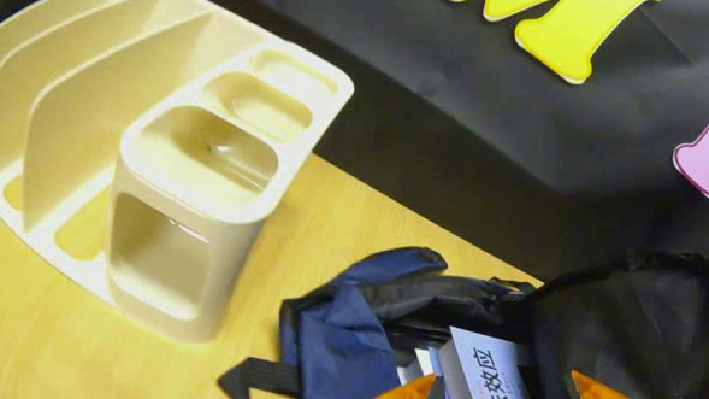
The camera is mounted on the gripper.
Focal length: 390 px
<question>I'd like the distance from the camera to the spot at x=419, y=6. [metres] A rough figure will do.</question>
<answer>About 0.49 metres.</answer>
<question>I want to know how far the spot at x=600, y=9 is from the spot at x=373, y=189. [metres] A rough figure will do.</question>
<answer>About 0.49 metres.</answer>
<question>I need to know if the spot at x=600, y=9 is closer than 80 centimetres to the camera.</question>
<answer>Yes.</answer>
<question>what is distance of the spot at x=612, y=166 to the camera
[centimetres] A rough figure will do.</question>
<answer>About 51 centimetres.</answer>
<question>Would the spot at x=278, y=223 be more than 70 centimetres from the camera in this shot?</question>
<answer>No.</answer>
